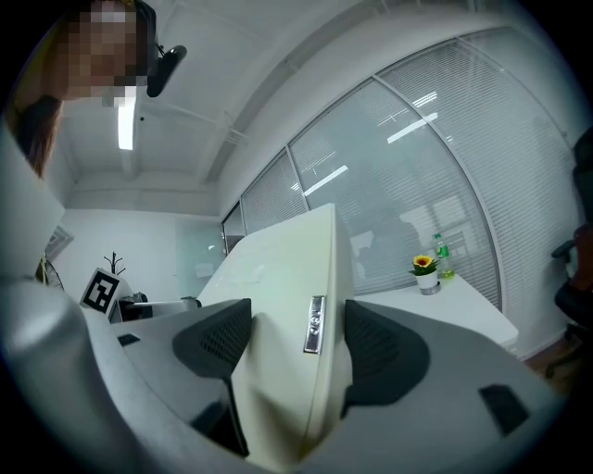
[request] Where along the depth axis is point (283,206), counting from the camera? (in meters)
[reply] Roughly 1.41 m from the viewpoint.
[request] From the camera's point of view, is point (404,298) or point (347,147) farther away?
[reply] My answer is point (347,147).
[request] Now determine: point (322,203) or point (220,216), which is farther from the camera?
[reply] The farther one is point (220,216).
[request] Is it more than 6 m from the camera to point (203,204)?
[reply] no
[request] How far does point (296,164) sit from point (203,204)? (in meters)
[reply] Somewhere around 2.37 m.
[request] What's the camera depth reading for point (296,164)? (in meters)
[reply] Depth: 1.28 m.
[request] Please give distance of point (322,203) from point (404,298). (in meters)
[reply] Around 0.84 m.
